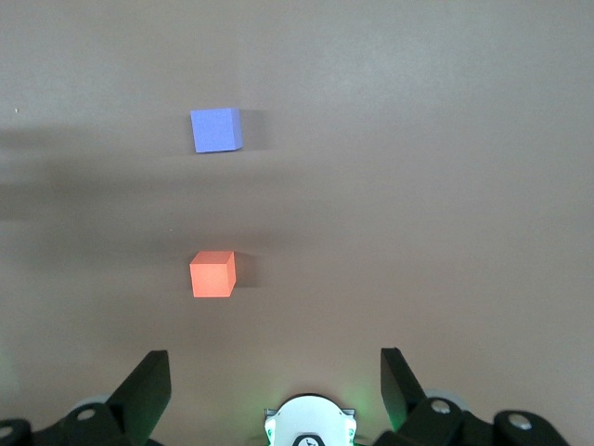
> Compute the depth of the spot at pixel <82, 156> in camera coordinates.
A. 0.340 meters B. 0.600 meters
B
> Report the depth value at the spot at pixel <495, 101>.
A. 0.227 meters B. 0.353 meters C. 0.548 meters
C
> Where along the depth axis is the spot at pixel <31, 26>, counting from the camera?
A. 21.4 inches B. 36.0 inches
A
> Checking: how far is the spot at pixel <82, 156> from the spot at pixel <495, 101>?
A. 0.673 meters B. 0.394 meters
A
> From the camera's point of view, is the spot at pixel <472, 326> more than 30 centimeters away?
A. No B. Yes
B
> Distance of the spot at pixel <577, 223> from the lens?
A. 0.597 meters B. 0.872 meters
A
